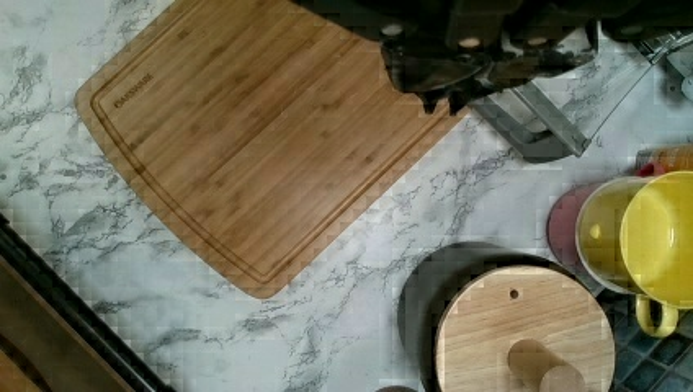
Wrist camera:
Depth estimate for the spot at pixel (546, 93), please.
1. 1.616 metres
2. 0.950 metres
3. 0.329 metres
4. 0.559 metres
4

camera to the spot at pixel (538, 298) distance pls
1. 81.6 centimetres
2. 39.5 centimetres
2

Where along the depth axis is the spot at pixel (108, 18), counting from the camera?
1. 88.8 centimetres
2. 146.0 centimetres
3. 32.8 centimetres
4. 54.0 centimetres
4

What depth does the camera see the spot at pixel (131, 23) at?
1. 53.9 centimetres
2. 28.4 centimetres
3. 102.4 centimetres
1

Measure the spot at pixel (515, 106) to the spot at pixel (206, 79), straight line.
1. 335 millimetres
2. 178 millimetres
1

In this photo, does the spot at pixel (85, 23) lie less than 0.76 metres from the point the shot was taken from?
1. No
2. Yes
2

